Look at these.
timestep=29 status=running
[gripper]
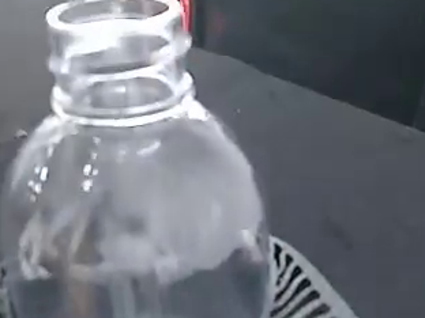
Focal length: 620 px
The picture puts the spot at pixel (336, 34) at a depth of 78.4 cm.
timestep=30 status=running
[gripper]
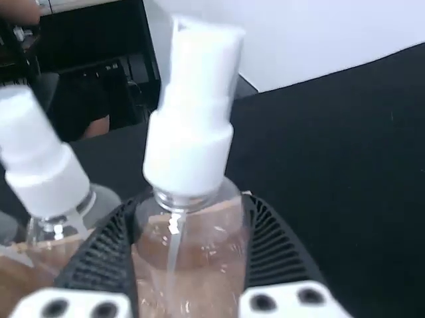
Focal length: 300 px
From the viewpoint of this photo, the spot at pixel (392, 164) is 22.7 cm away.
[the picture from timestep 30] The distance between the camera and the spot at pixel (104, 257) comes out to 9.1 cm.
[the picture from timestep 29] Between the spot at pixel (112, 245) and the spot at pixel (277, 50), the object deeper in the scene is the spot at pixel (277, 50).
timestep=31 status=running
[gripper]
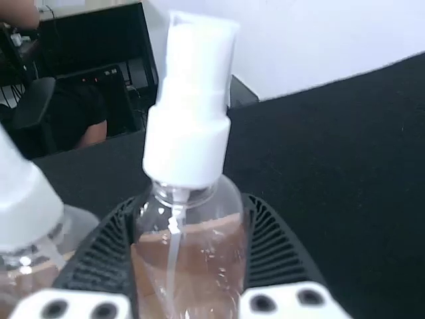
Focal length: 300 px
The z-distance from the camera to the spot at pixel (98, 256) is 9.1 cm.
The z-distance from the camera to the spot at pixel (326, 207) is 20.1 cm.
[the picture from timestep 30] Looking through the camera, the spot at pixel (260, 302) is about 7.7 cm away.
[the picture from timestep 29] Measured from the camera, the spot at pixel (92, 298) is 12.1 cm away.
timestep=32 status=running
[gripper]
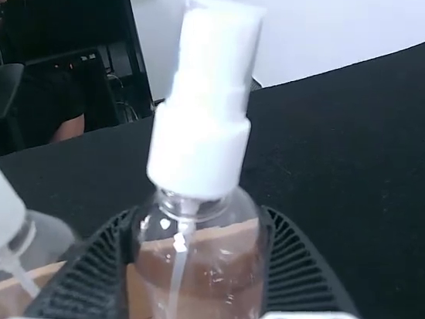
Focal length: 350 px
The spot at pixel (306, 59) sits 70.4 cm from the camera.
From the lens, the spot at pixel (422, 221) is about 18.8 cm away.
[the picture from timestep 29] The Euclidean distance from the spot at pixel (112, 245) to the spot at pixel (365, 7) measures 68.5 cm.
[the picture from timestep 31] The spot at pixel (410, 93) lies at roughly 29.5 cm from the camera.
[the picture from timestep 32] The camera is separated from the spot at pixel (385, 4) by 48.0 cm.
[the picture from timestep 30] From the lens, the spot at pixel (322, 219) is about 20.1 cm away.
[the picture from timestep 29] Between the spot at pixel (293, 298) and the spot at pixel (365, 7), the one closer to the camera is the spot at pixel (293, 298).
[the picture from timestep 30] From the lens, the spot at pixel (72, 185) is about 10.4 cm away.
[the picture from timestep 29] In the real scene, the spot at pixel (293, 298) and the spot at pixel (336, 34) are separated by 69.3 cm, point to point.
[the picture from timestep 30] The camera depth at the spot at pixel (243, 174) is 24.2 cm.
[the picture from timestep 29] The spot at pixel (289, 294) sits 13.2 cm from the camera.
